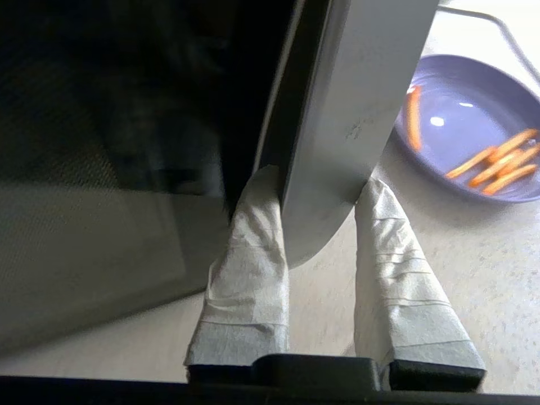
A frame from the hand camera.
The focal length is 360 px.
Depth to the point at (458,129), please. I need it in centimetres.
40.7
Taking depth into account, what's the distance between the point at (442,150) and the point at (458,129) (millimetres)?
45
